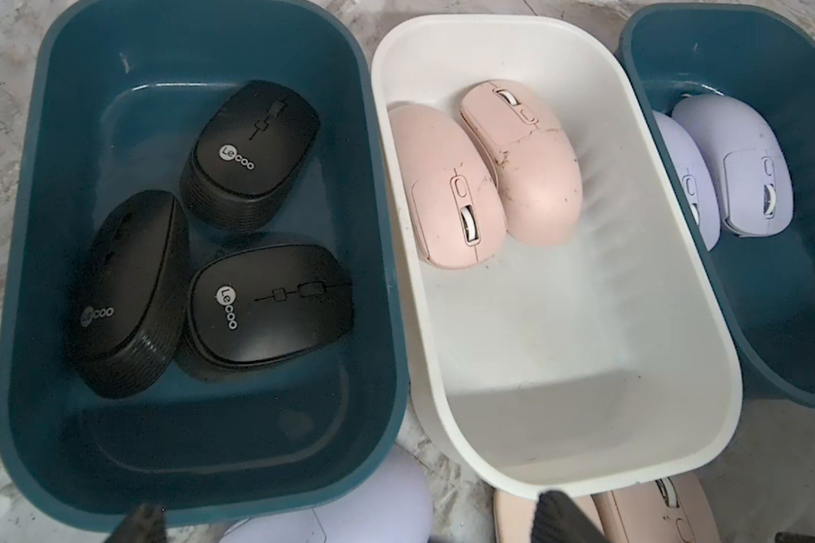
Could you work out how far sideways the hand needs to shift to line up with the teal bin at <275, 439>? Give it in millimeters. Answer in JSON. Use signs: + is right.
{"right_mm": -33}
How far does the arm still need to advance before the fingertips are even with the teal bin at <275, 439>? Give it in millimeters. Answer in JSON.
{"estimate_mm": 127}
